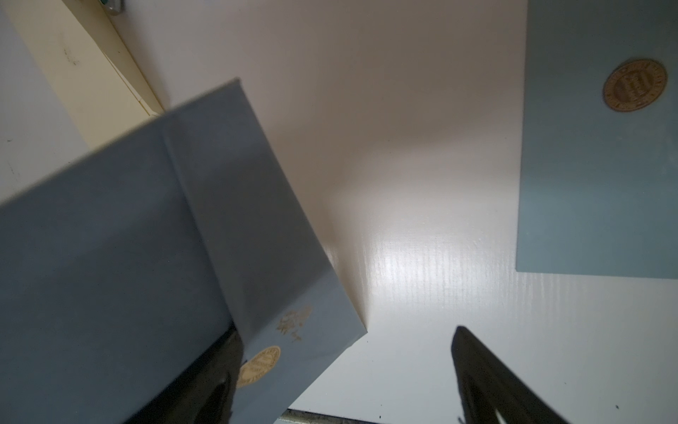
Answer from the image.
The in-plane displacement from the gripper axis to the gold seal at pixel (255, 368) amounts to 47 millimetres left and 38 millimetres down.
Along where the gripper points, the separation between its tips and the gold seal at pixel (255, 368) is 13 millimetres.
